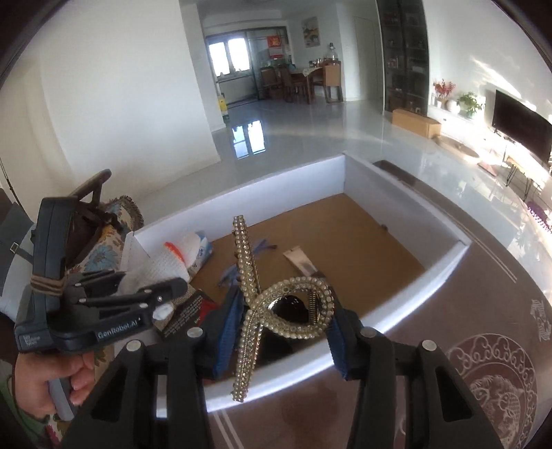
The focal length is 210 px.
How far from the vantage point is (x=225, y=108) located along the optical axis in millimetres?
3298

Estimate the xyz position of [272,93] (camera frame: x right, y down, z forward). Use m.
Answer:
(-0.162, -3.411, 4.216)

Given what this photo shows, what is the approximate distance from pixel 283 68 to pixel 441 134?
348.5cm

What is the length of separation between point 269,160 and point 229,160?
44.9 centimetres

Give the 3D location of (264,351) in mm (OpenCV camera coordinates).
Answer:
(-19, 145, 240)

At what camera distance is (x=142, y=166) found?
161.3 centimetres

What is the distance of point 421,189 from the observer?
0.46 meters

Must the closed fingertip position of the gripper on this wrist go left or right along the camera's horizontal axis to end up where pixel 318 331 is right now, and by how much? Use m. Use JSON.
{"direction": "right", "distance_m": 0.018}

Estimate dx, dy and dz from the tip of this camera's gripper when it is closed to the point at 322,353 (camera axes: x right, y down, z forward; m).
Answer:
(0.037, 0.067, 0.037)

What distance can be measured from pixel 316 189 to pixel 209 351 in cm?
42.8

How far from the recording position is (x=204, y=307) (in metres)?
0.31

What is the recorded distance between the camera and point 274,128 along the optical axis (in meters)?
2.73

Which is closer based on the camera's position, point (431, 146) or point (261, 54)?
point (431, 146)

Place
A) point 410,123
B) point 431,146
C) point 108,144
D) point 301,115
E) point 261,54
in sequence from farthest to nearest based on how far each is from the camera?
point 261,54 > point 301,115 > point 410,123 > point 431,146 > point 108,144

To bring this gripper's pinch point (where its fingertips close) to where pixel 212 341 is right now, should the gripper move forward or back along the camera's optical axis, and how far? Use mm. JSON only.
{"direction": "back", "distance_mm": 54}

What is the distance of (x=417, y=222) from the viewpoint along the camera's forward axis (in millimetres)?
291

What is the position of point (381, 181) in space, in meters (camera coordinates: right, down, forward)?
(0.187, -0.102, 0.350)

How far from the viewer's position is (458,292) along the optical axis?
0.26 metres

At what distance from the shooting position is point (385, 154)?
1854mm

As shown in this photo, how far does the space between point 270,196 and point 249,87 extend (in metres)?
5.30

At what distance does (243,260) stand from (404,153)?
2.36m

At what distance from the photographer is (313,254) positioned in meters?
0.38

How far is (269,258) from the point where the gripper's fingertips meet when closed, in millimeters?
261

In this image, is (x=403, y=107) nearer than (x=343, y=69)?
Yes

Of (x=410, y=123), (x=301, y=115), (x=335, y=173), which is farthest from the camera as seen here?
(x=301, y=115)

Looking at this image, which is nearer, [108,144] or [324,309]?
[324,309]
